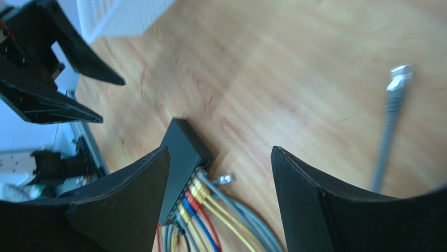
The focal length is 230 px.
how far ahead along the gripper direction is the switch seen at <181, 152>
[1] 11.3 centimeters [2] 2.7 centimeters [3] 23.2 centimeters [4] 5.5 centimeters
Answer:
1
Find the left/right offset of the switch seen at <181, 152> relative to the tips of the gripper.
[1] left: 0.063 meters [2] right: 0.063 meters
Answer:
1
